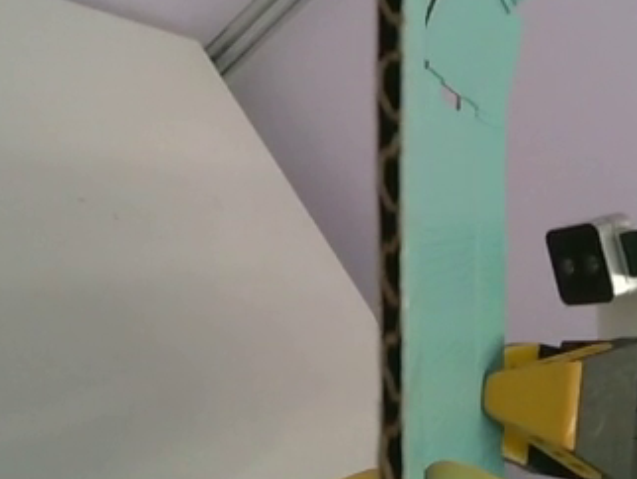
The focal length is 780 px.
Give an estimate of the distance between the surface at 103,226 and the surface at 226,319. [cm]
11.3 cm

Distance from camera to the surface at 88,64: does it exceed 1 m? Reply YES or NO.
NO

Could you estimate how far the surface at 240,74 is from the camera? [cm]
About 94.6 cm.

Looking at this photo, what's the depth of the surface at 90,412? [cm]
Looks like 45.1 cm.

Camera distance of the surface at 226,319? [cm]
Looks like 60.0 cm.

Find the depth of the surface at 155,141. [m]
Close to 0.681 m.

